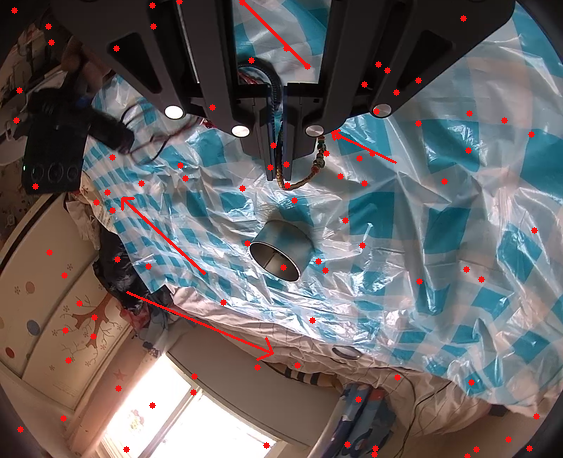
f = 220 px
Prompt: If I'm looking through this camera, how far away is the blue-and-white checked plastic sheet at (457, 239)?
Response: 19.0 cm

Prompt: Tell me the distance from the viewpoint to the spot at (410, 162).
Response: 16.6 cm

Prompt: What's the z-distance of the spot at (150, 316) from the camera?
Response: 120.5 cm

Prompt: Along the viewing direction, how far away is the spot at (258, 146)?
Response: 9.3 cm

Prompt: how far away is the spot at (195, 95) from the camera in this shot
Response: 6.4 cm

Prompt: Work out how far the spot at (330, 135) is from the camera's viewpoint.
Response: 19.7 cm

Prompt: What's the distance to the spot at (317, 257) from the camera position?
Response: 35.6 cm

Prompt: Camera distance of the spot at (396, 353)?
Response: 44.9 cm

